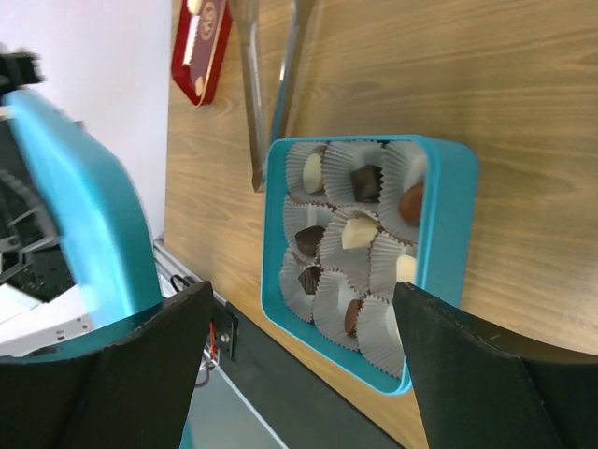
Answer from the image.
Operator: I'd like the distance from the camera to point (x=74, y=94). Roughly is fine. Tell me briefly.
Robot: Looks like 67 cm.
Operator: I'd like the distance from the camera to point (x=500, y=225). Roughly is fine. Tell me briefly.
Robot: Looks like 25 cm.
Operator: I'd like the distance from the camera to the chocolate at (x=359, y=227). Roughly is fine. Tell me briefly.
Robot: Looks like 32 cm.
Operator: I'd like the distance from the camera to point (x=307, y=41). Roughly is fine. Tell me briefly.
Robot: Looks like 39 cm.
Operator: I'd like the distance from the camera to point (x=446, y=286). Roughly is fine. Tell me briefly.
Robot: Looks like 26 cm.
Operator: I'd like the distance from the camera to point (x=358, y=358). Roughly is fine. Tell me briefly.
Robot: Looks like 32 cm.
